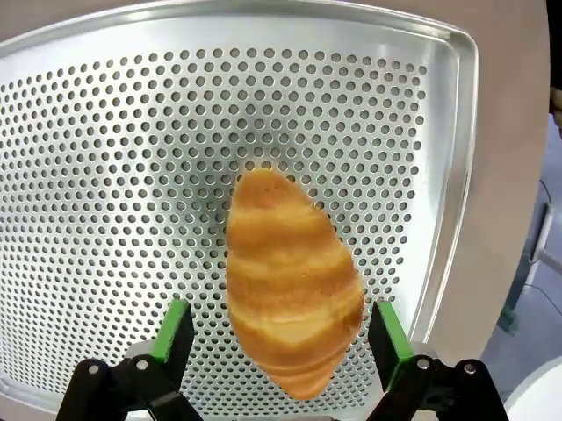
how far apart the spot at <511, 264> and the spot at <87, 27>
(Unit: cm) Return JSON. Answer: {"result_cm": 31.4}
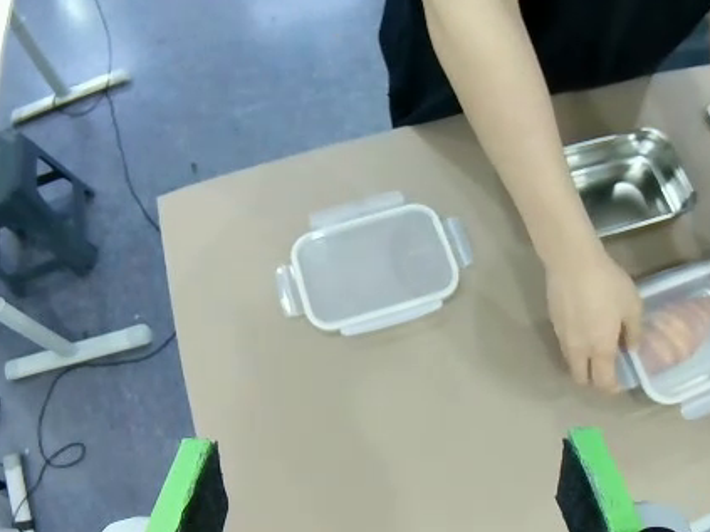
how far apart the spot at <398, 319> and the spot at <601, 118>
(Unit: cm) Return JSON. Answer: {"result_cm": 41.9}
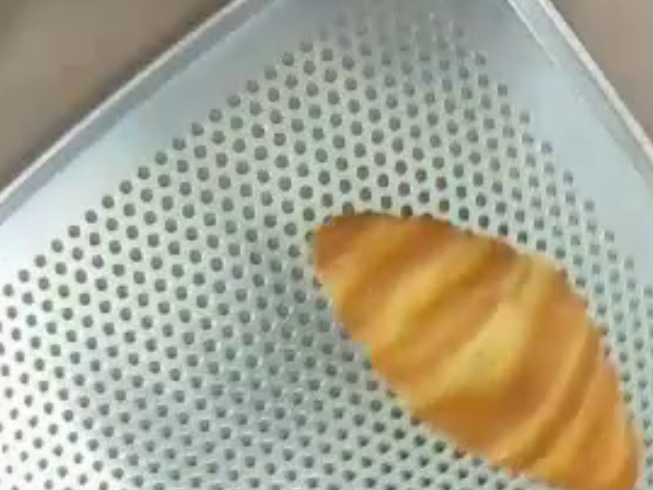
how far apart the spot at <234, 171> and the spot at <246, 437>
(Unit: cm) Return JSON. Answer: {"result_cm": 9.7}
